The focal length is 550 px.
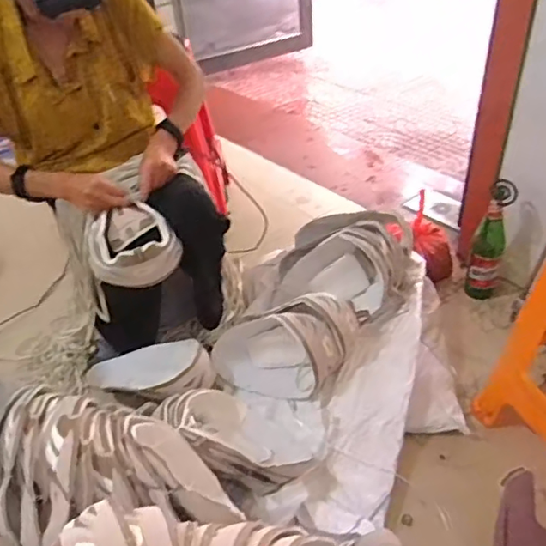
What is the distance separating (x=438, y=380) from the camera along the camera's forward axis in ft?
3.596

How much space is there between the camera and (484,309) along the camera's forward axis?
1326mm

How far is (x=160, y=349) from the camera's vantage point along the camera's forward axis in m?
1.200

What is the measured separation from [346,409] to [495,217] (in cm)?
58.7

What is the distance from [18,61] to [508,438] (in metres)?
1.188

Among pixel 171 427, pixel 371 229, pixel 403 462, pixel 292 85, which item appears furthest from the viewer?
pixel 292 85

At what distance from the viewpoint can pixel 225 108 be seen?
2.329m

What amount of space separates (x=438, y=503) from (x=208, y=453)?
17.28 inches

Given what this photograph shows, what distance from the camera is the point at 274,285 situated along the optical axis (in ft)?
4.119

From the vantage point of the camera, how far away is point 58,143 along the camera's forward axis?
1188 millimetres

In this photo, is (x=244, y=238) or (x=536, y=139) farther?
(x=244, y=238)

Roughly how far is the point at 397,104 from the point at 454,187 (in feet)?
2.631

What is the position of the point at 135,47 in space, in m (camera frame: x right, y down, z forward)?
(-0.287, -0.468, 1.164)

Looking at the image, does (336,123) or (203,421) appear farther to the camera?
(336,123)

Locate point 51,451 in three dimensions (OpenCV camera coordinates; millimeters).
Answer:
(-321, 259, 779)

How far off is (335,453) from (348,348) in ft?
0.664

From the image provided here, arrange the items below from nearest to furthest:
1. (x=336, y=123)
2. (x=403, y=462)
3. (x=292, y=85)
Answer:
(x=403, y=462)
(x=336, y=123)
(x=292, y=85)

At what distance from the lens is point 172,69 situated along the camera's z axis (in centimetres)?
120.7

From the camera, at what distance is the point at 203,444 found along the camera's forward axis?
910mm

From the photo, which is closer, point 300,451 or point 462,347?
point 300,451

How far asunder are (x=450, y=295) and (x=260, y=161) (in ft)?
2.702

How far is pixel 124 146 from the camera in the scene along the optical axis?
1248 millimetres

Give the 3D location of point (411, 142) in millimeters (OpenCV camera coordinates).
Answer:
(543, -507, 2186)
